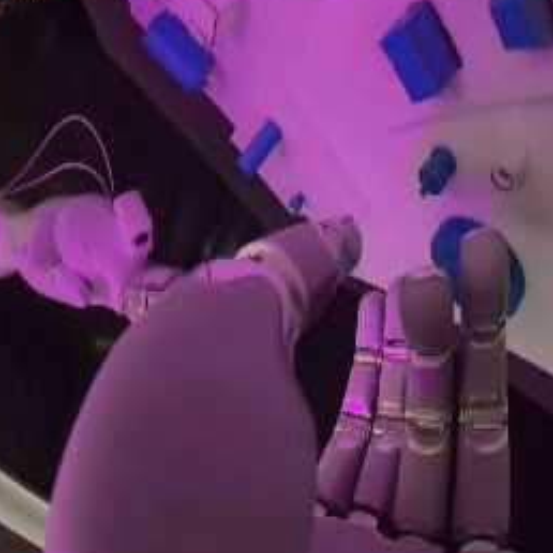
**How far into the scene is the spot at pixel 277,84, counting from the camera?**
That's 19.1cm.

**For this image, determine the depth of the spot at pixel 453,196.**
13.5cm from the camera.

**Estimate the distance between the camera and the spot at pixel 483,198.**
Close to 11.6cm.

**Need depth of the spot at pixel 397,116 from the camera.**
That's 12.8cm.

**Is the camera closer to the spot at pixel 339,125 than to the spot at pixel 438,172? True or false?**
false

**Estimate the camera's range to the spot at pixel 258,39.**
16.6cm or so.

